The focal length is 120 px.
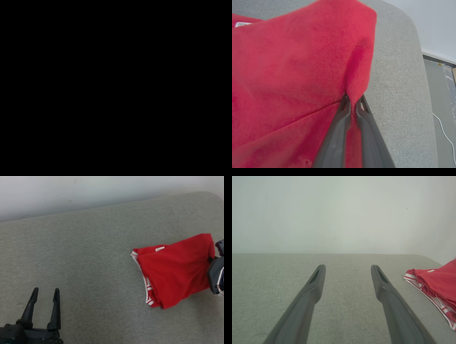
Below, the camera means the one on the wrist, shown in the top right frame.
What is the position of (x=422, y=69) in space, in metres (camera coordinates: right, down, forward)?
(0.190, -0.036, 0.256)

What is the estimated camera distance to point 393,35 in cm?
26.0

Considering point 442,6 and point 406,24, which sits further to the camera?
point 442,6

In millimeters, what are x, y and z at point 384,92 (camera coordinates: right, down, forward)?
(73, 15, 199)

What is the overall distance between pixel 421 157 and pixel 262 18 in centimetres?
34.6

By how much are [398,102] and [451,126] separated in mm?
727

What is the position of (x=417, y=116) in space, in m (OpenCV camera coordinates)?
(0.146, 0.064, 0.206)

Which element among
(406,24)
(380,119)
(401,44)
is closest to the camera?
(380,119)

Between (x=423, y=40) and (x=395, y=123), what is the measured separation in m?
0.62

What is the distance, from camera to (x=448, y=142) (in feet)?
1.83

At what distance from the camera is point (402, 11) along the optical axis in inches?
12.89

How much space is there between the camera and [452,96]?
69.5 cm

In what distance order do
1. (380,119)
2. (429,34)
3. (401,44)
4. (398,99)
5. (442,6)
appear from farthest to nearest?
(429,34) → (442,6) → (401,44) → (398,99) → (380,119)

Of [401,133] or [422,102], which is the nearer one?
[401,133]

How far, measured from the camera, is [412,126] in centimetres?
19.7

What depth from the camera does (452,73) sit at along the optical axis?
0.78 metres

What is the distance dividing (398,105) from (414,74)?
3.53 inches

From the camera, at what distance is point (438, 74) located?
732 mm

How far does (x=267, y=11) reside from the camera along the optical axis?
18.4cm

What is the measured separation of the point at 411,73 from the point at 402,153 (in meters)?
0.16

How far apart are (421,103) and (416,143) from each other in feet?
0.27

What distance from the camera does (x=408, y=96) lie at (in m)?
0.21

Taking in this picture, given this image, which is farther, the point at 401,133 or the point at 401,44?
the point at 401,44
